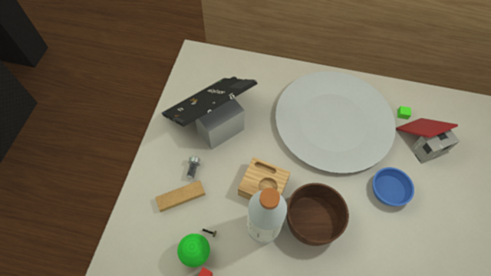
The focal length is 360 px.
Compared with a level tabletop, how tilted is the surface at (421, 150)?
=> 90°
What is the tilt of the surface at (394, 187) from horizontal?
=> 0°
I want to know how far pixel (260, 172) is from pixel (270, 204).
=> 16.8 cm
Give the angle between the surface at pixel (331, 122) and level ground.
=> 0°
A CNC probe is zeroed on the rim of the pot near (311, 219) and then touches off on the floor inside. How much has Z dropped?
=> 4.9 cm
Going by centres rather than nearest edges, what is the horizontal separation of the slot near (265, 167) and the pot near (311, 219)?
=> 12.8 cm
